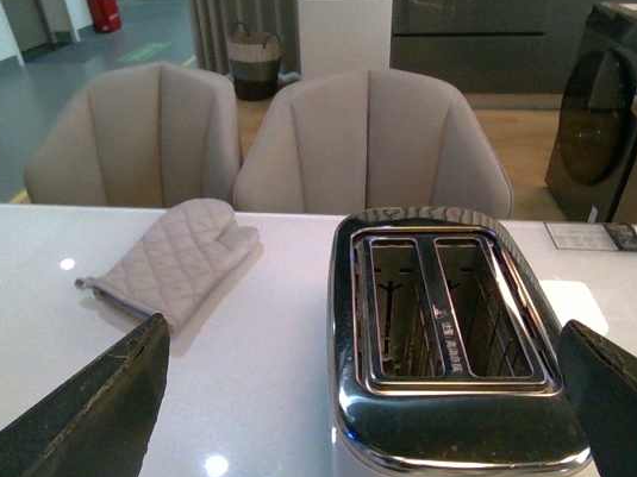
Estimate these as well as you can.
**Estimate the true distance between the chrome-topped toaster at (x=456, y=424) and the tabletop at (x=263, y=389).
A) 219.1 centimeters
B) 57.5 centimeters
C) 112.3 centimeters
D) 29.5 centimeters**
D

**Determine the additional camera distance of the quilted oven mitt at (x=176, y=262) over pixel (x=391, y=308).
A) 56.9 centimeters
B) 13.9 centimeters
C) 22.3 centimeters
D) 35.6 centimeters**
C

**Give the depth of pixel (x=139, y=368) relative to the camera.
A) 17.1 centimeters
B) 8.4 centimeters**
B

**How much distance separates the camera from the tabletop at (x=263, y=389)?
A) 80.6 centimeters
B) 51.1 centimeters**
B

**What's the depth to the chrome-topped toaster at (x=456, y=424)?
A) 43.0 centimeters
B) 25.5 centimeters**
B

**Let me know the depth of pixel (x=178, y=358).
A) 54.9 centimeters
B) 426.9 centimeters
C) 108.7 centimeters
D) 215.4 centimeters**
A

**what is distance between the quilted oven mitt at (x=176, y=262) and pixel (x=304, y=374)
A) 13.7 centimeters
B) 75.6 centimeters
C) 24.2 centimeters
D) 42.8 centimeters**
C

